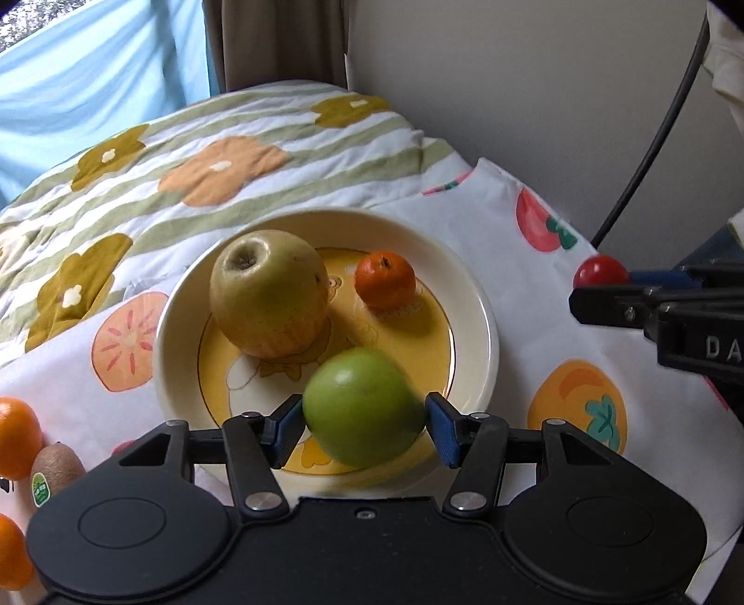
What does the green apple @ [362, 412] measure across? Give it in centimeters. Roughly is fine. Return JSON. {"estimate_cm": 4}
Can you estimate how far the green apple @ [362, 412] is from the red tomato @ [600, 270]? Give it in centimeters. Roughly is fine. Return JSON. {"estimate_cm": 13}
